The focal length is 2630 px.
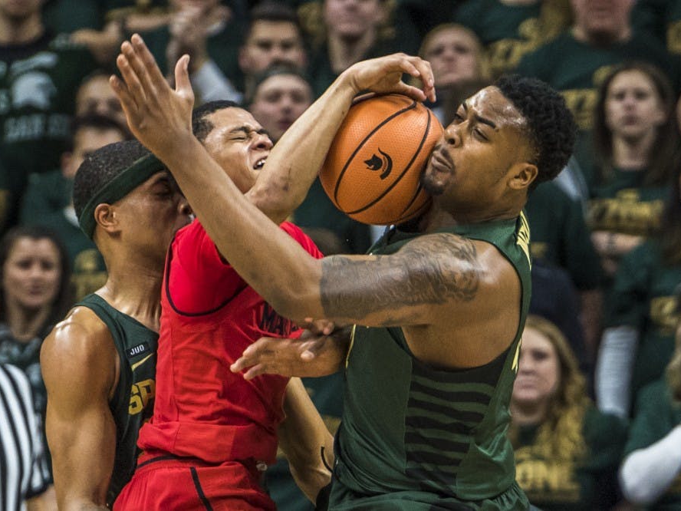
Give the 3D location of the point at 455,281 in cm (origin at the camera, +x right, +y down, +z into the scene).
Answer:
(30, 7, 673)

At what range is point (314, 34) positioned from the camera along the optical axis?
16.2 m

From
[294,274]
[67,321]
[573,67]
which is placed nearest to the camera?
[294,274]

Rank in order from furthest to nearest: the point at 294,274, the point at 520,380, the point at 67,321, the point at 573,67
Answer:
the point at 573,67 > the point at 520,380 > the point at 67,321 > the point at 294,274

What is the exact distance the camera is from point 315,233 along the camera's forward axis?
1261 centimetres

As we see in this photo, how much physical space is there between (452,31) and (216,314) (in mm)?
7322

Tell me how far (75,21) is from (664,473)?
6665 millimetres

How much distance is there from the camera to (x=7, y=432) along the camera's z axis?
38.8 ft

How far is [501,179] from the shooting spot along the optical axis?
7.15 metres

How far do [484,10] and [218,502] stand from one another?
28.8 feet

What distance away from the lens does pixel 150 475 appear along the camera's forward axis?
24.8 ft

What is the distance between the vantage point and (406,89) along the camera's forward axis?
24.2ft

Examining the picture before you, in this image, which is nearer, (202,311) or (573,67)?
(202,311)

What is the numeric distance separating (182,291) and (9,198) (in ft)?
27.8

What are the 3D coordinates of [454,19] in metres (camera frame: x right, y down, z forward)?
(0.70, -1.44, 16.09)

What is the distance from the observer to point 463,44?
14441mm

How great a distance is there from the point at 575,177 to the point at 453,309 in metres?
6.89

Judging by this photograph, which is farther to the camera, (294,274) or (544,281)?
(544,281)

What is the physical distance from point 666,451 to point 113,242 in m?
3.80

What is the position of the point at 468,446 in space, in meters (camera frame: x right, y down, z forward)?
(0.34, 0.51, 7.09)

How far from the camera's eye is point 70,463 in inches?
311

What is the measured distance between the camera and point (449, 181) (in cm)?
706
